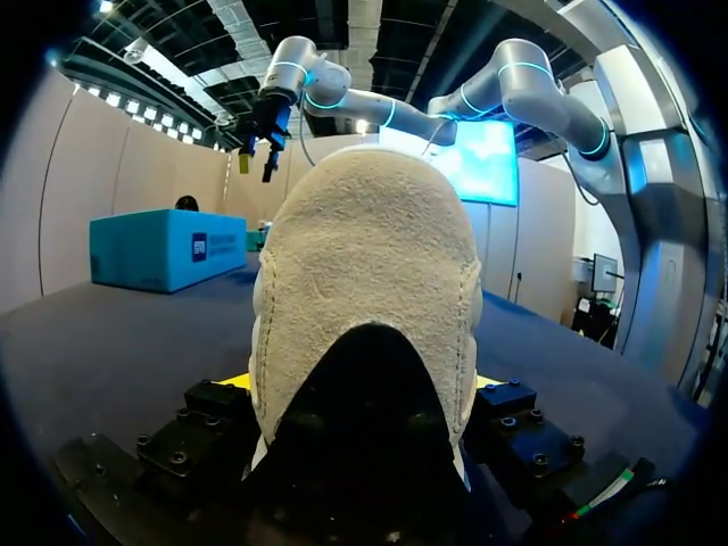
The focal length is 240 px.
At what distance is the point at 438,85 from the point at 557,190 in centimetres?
292.7

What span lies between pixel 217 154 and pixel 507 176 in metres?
2.881

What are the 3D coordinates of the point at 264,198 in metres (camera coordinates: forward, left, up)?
(2.328, 1.040, 0.858)

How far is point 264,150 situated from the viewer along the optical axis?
2.225 meters

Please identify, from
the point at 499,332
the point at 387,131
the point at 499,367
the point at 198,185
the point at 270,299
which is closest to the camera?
the point at 270,299

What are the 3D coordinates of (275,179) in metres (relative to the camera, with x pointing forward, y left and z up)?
(2.276, 0.907, 1.052)

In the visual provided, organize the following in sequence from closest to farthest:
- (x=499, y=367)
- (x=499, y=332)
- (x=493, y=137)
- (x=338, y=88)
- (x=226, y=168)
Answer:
(x=499, y=367), (x=499, y=332), (x=338, y=88), (x=493, y=137), (x=226, y=168)

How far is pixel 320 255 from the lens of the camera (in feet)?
0.171

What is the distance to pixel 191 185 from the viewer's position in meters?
1.933

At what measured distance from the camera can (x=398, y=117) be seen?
0.570 m

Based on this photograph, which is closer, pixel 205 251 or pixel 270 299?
pixel 270 299

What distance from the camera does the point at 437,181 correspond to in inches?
2.02

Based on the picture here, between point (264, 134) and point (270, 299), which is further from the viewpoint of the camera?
point (264, 134)

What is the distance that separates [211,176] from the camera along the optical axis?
2141 mm

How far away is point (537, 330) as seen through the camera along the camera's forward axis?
0.269 meters

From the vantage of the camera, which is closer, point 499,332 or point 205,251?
point 499,332

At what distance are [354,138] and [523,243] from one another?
1.997 meters

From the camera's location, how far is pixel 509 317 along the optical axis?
328 mm

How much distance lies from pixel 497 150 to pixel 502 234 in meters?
0.985

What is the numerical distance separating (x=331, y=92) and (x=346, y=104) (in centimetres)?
7.2

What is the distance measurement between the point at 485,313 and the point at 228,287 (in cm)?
44.7

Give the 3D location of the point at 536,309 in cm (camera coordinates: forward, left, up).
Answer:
(211.9, -191.3, -34.3)

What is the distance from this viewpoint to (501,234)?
2.058 m
